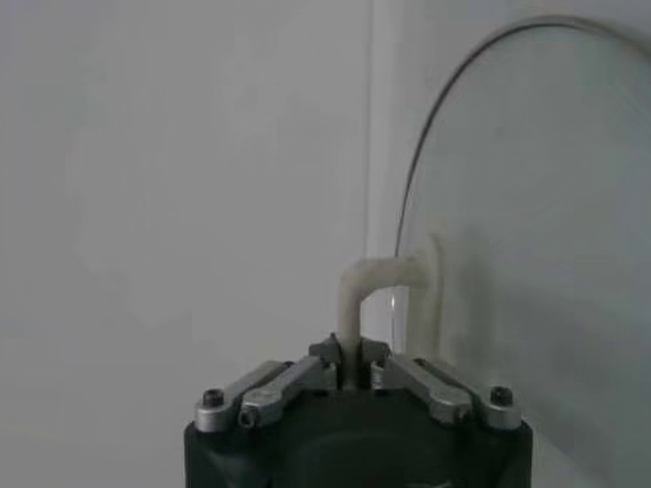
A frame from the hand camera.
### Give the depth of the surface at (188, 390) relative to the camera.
47.9 cm

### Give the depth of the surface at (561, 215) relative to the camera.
15.2 cm

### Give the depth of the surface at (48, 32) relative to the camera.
42.0 cm

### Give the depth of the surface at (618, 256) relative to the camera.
12.6 cm

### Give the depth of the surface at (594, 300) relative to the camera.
13.6 cm

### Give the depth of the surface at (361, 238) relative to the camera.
48.6 cm

